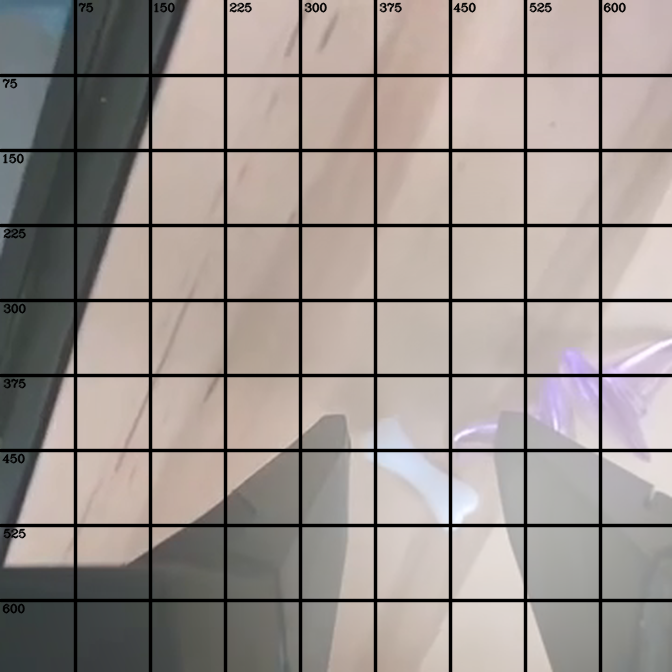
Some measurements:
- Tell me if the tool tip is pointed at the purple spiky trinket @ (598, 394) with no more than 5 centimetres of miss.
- yes
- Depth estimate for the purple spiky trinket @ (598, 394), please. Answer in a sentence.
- The distance between the lens and the purple spiky trinket @ (598, 394) is 11.0 centimetres.
